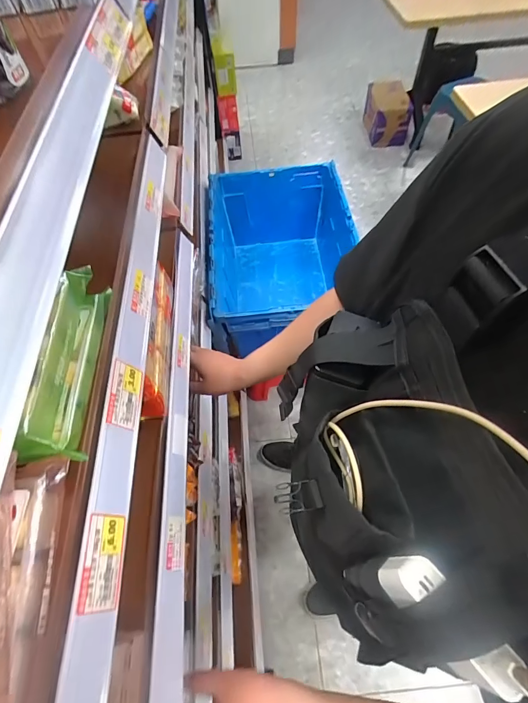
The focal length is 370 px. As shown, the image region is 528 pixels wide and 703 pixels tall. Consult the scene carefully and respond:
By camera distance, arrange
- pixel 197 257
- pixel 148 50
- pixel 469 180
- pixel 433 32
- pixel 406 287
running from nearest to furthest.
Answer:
pixel 469 180
pixel 406 287
pixel 148 50
pixel 197 257
pixel 433 32

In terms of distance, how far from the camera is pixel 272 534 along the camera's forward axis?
1398mm

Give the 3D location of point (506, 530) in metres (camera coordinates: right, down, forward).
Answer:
(0.137, 0.102, 0.210)

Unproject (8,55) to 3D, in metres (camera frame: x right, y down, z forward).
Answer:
(-0.210, -0.244, 0.305)

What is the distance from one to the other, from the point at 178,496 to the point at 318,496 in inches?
9.99

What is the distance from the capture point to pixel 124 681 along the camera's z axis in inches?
14.41

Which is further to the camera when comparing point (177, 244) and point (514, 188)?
point (177, 244)

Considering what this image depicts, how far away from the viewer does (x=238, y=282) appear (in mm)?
1378

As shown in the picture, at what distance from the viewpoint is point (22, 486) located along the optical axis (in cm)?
28.3

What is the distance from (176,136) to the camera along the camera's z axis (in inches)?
45.89

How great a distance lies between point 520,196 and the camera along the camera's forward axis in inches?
9.00

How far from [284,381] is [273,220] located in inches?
46.03

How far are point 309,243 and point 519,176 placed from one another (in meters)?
1.28

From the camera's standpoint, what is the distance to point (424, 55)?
81.45 inches

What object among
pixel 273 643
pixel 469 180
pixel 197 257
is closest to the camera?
pixel 469 180

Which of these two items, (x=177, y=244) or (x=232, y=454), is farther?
(x=232, y=454)

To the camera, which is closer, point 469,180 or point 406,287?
point 469,180

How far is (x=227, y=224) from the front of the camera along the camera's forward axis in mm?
1397

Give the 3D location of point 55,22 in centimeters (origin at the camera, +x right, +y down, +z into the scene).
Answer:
(-25.1, -39.6, 44.8)

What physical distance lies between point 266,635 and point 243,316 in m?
1.06

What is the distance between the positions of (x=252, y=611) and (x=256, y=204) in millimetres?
1368

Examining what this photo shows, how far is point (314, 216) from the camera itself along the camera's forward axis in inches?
55.47

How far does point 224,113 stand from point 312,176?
5.217 ft
